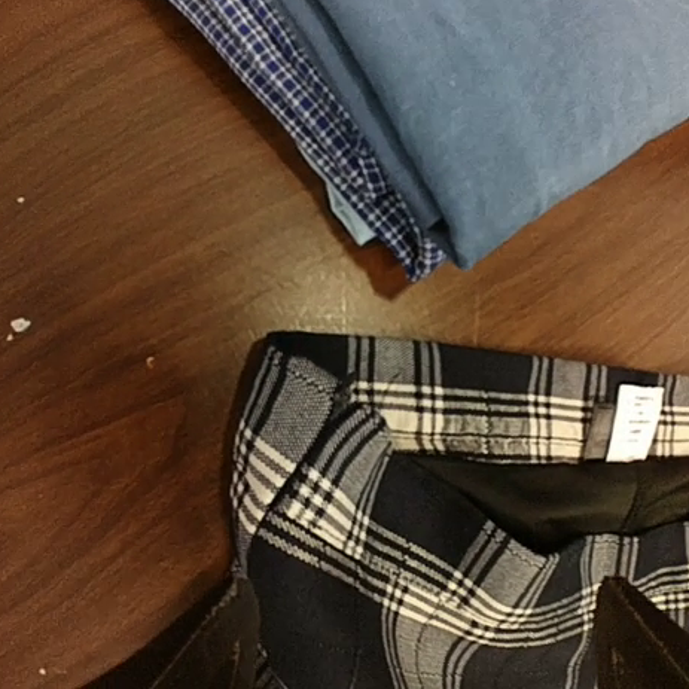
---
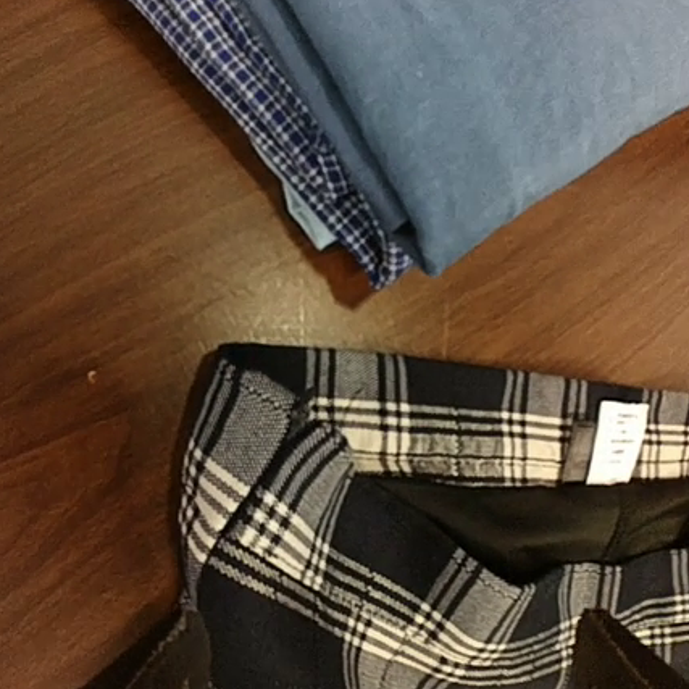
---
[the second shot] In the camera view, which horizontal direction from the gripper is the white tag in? Right
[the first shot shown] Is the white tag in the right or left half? Right
